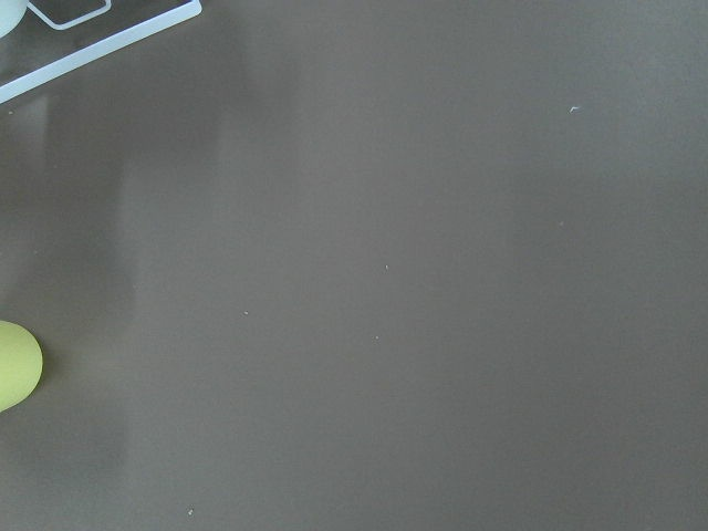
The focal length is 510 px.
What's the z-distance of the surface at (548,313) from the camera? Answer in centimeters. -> About 35.3 cm
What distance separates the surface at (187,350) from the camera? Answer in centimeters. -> About 34.8 cm
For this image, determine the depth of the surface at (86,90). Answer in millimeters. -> About 367 mm
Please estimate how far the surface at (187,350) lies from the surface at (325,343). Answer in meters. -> About 0.094 m
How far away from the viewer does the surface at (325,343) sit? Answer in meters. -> About 0.350 m
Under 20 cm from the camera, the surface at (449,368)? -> No
